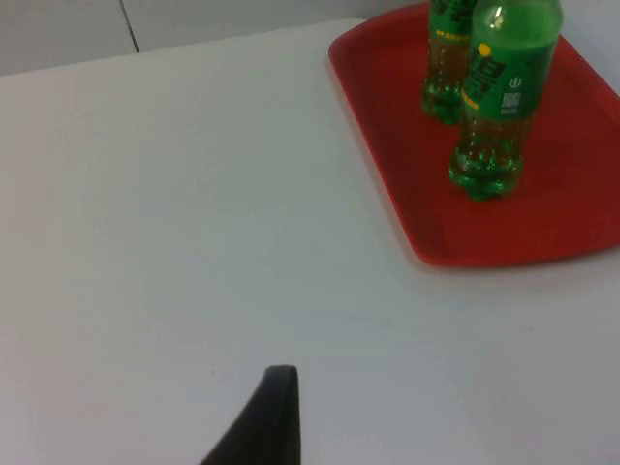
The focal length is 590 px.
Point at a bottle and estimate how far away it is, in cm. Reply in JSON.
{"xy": [515, 33], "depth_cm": 41.0}
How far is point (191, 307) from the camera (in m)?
0.486
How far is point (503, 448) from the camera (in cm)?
39.6
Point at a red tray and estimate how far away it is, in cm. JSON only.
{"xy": [563, 212], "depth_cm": 51.9}
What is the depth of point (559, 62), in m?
0.654
